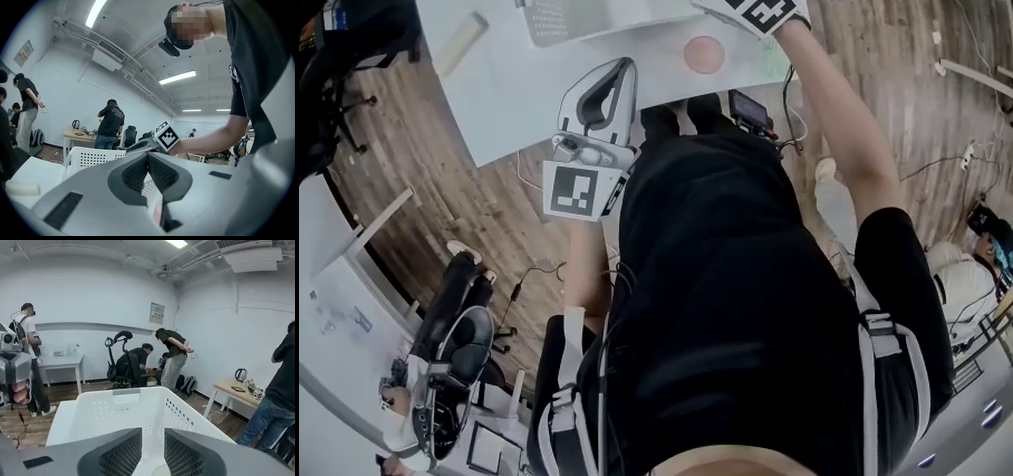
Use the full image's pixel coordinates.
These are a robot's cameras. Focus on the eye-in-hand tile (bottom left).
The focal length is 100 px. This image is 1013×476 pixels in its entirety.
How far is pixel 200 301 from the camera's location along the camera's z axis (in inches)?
101.74

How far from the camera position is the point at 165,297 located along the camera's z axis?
3105mm

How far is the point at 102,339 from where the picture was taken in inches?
103.91

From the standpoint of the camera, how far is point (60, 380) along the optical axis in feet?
7.12

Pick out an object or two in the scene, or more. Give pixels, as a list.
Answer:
- basket [105,409]

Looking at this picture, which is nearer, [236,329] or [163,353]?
[236,329]

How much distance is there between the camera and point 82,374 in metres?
2.50

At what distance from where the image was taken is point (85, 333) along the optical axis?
7.882 ft

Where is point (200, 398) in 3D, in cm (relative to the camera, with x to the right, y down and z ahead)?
(135.9, 102.0, 237.7)

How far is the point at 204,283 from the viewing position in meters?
2.42

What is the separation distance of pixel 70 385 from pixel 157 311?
312.1 centimetres

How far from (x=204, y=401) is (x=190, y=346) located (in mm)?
1561

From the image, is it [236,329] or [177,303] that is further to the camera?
[177,303]

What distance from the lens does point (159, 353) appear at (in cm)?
352.4

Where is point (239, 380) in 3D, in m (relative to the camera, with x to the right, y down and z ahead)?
(1.629, 0.332, 1.459)

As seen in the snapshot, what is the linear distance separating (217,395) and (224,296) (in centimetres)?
234.6

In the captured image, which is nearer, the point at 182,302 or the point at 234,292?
the point at 234,292

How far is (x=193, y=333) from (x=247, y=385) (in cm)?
201.4
